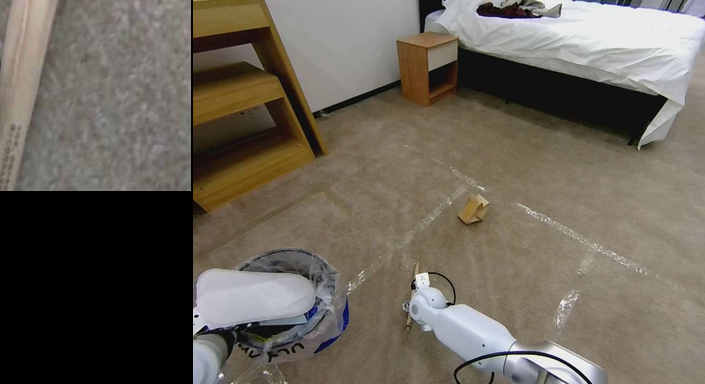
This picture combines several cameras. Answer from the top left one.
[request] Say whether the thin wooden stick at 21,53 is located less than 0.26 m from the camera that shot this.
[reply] yes
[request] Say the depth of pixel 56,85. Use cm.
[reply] 11.9 cm.
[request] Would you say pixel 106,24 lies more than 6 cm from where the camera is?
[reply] yes
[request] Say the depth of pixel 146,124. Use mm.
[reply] 118 mm, roughly.
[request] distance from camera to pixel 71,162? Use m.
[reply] 0.121 m, roughly.
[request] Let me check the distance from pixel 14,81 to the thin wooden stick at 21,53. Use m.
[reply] I'd say 0.008 m.
